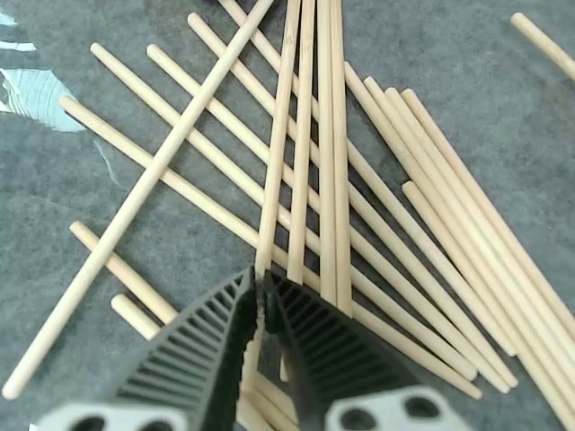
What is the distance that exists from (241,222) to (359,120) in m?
0.067

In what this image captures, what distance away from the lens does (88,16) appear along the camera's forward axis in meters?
0.168

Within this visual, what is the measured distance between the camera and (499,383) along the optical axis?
145 millimetres

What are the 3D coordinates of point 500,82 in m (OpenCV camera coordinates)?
(0.097, -0.061, 0.184)

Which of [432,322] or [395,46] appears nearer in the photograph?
[432,322]

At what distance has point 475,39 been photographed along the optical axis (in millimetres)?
189

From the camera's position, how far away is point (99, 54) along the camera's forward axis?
0.163 metres

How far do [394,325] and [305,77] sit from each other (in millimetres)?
103

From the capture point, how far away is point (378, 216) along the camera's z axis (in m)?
0.156

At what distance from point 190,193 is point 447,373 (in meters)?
0.113

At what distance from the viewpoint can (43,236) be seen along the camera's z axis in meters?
0.145

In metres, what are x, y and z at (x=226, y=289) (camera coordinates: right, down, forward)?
(-0.017, 0.021, 0.117)

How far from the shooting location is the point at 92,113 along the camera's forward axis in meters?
0.156

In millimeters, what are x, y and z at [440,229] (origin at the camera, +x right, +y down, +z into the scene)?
(60, 5, 159)

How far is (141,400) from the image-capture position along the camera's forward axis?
79mm

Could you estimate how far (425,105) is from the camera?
0.581 ft

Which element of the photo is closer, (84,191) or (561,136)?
(84,191)

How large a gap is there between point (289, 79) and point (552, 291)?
0.132 m

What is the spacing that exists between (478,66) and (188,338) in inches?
6.76

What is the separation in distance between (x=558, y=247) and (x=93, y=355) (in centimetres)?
18.3
